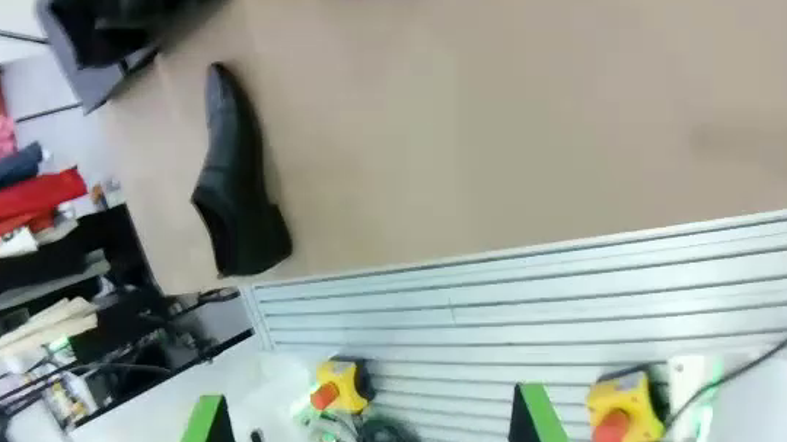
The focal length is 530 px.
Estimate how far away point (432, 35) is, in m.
0.451
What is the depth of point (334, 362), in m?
0.905
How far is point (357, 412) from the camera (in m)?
0.933
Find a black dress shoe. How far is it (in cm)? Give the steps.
Location: (248, 231)
Opposite edges: (207, 98), (256, 274)
Span in the image = sqrt((256 - 207)^2 + (274 - 98)^2) = 183 px
Actual span: about 23.8 cm
Distance from the camera = focal length * actual span / span in the image = 530 * 23.8 / 183 = 68.9 cm
